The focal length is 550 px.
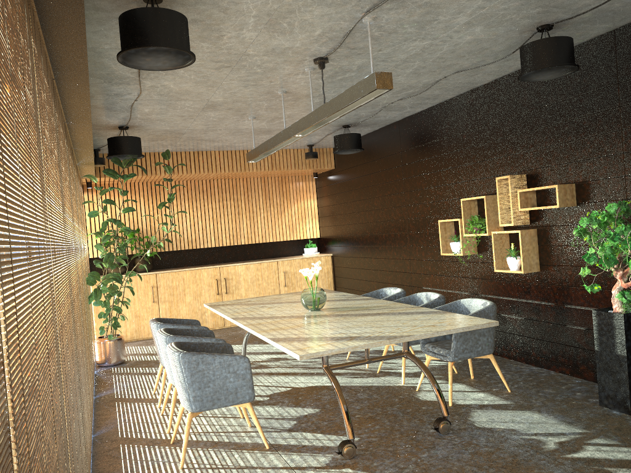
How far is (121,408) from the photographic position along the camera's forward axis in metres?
6.19

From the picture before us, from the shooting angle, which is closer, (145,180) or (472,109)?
(472,109)

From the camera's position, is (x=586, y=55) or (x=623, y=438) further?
(x=586, y=55)

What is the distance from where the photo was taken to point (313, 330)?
4.93m

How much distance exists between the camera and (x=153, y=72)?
17.6 feet

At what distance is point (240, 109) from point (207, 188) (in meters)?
4.53

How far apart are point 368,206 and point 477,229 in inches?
135

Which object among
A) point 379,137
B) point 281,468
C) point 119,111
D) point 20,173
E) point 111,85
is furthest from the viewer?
point 379,137

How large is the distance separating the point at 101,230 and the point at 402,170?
4766 millimetres

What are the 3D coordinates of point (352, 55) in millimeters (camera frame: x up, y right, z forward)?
(1763, 357, 5326)

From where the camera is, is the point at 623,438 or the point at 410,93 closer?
the point at 623,438

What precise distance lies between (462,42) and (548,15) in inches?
31.4

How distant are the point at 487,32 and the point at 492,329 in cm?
289

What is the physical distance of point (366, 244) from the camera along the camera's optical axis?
10.3 meters

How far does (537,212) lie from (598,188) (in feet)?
2.83

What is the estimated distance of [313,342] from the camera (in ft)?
14.4

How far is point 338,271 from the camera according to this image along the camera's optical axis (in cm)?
1164

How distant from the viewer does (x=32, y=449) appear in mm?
1501

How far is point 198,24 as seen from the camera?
4.23m

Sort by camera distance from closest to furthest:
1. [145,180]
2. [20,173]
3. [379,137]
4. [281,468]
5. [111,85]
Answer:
[20,173], [281,468], [111,85], [379,137], [145,180]

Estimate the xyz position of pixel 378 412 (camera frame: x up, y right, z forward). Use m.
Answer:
(-1.72, 0.61, 5.33)

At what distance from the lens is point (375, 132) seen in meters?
9.64

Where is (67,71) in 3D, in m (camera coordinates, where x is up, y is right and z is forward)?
(1.14, -1.71, 3.77)
